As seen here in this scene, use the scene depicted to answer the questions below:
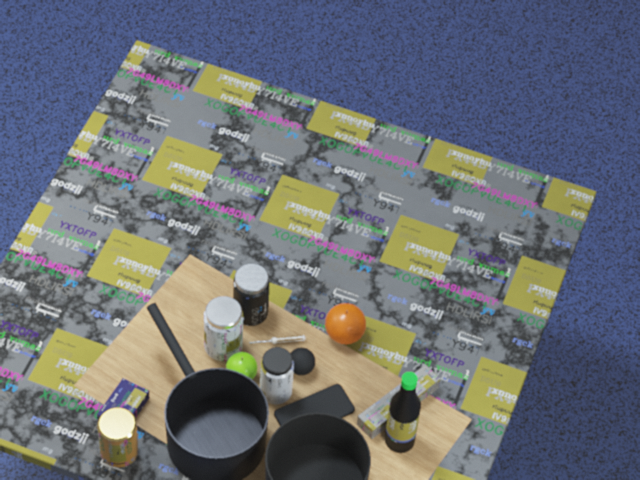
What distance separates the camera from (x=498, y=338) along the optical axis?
384.4 cm

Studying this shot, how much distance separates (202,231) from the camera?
13.019 feet

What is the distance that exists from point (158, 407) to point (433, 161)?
858 millimetres

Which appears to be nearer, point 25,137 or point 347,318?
point 347,318

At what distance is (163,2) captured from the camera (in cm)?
535.1

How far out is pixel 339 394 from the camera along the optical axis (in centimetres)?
373.8

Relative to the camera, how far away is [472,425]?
372.0 cm

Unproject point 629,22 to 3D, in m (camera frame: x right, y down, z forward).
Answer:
(0.891, -0.626, 5.389)

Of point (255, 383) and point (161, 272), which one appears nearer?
point (255, 383)

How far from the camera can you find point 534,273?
3944 mm

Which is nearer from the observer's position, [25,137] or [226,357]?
[226,357]

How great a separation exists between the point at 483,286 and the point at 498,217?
0.610 ft

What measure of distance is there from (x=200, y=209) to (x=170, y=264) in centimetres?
15.6

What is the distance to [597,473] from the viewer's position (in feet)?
14.822

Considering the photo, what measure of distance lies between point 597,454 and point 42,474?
133.8 centimetres

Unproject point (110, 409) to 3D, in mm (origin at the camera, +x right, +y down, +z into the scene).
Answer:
(-400, 324, 3578)

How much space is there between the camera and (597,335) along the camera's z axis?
4751 millimetres
